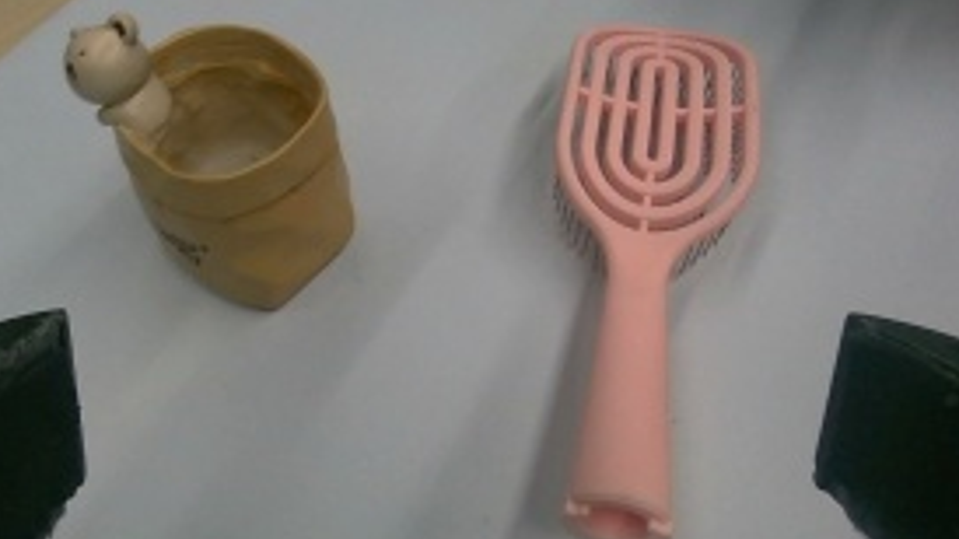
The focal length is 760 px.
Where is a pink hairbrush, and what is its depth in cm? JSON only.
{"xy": [656, 131], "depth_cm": 29.0}
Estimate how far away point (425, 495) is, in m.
0.252
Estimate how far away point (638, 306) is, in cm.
25.3
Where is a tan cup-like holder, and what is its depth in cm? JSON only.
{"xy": [239, 176], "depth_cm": 23.3}
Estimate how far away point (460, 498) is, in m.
0.250
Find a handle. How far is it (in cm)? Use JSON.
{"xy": [614, 509], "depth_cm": 22.1}
